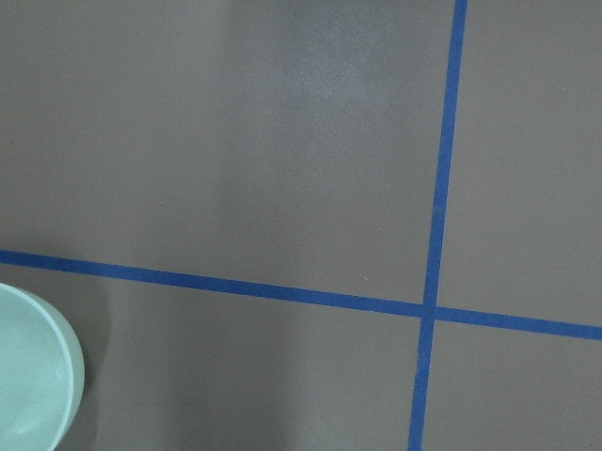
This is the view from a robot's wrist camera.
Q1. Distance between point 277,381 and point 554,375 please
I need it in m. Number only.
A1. 0.210

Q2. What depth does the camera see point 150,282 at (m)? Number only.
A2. 0.335

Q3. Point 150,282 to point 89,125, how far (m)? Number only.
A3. 0.135

